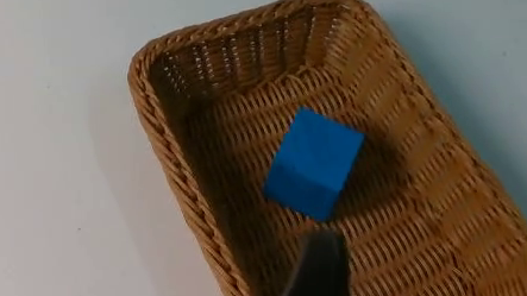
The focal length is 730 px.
Query: How much is the width of the blue cube, in cm?
Result: Roughly 4.8 cm.
Query: Quick question, how long is the blue cube, in cm?
Result: Roughly 7.0 cm.
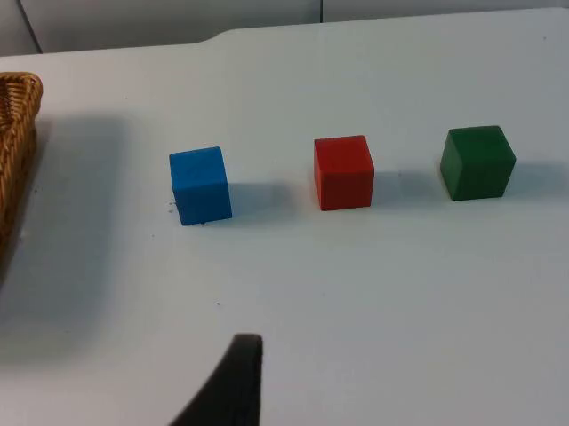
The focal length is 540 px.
Query: How much is the width of the red cube at 342,159, in cm?
Result: Roughly 5.4 cm.
